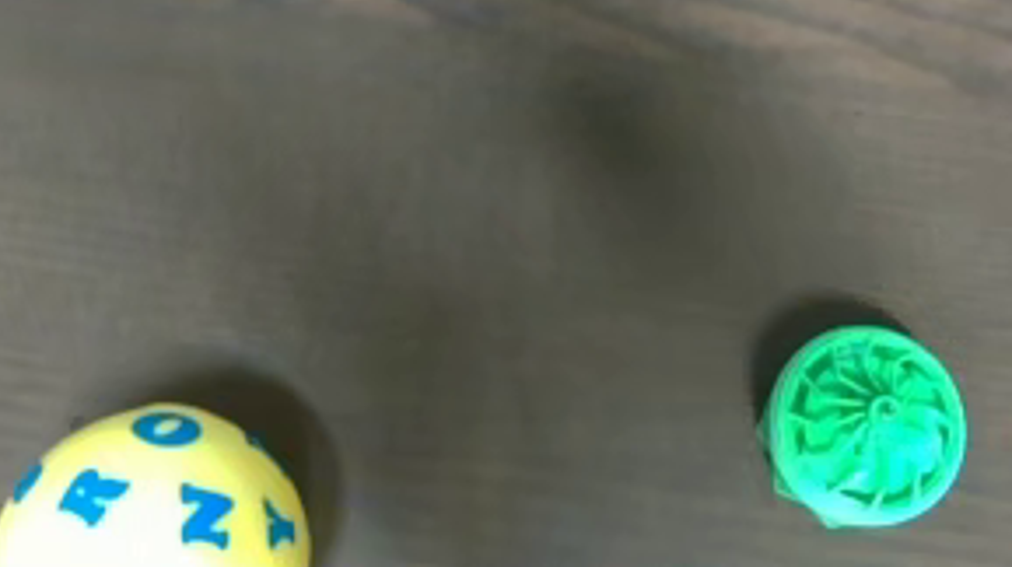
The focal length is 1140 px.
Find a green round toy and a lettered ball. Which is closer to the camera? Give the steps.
Green round toy: pixel (866, 407), depth: about 29.1 cm
Lettered ball: pixel (152, 537), depth: about 22.9 cm
Comparison: 22.9 < 29.1
Closer: lettered ball
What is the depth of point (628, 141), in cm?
33.6
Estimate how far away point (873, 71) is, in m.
0.354
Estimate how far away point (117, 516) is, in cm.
22.8
